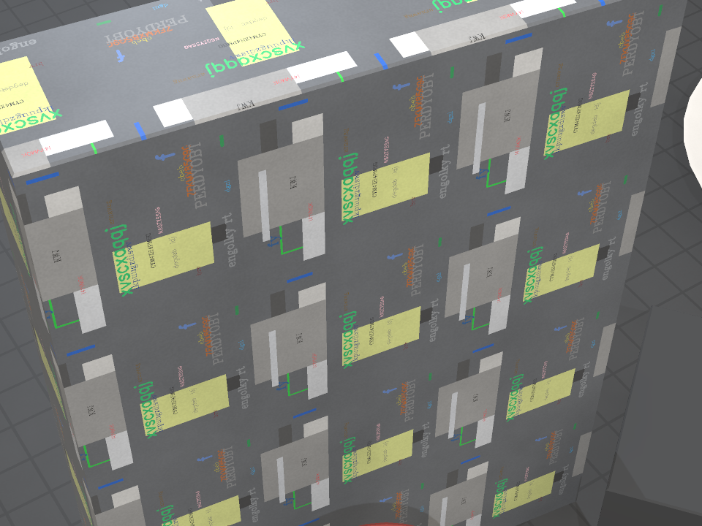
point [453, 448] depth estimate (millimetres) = 542
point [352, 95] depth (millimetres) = 385
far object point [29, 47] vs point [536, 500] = point [536, 500]
